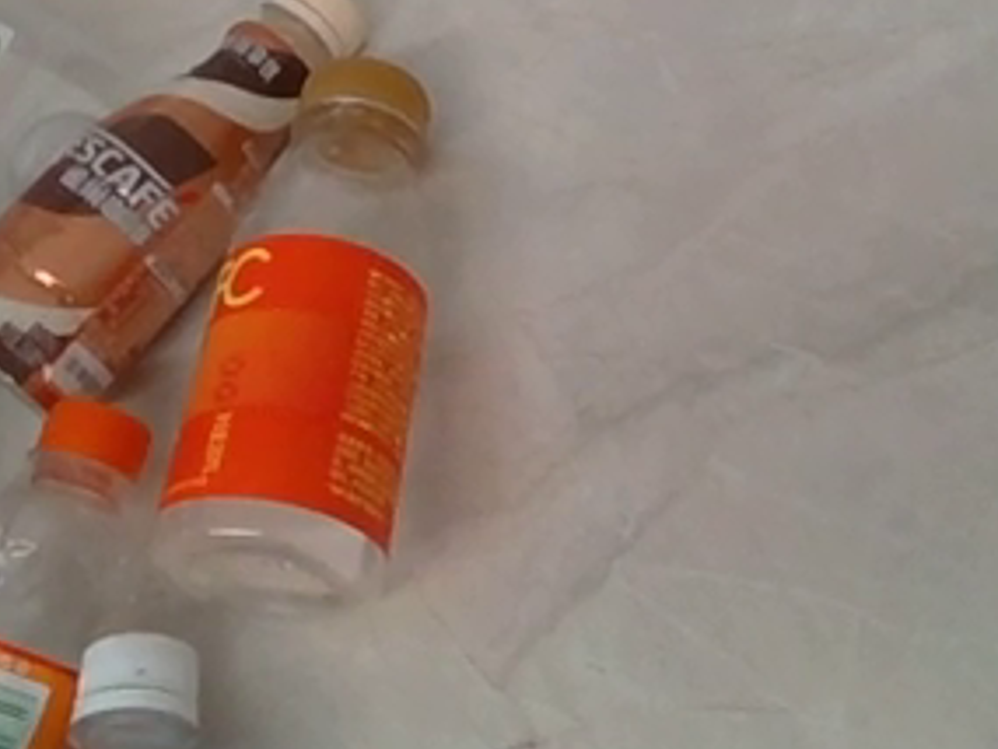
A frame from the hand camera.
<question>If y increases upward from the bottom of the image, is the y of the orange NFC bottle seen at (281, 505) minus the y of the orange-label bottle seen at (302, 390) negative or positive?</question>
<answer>Negative.</answer>
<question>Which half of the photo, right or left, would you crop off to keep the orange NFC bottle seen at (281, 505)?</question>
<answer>Right.</answer>
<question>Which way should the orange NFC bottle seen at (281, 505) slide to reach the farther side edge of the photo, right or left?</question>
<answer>Right.</answer>
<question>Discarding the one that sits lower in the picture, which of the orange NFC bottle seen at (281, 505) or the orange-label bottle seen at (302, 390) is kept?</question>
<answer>The orange-label bottle.</answer>
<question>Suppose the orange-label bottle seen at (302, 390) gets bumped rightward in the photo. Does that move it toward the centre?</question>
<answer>Yes.</answer>
